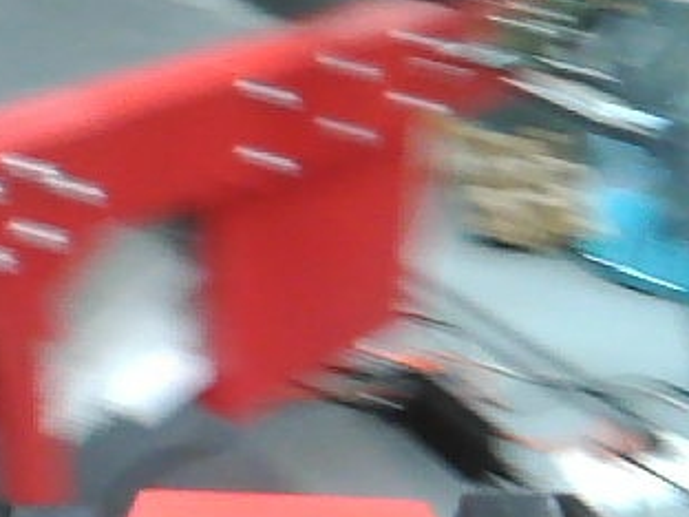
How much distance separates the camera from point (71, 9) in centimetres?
85.4

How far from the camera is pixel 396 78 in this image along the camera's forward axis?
0.903m

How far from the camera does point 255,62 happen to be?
80.4cm

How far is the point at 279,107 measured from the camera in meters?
0.822

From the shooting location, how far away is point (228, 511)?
0.371 feet

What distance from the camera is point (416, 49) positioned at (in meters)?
0.908

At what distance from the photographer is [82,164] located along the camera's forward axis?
713 mm
